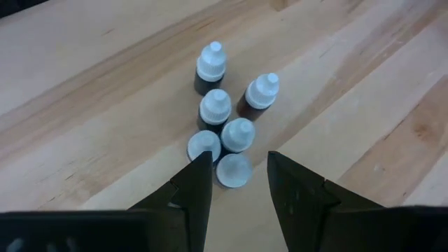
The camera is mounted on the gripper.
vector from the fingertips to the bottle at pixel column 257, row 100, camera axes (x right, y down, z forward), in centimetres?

(1.0, -3.3, 2.6)

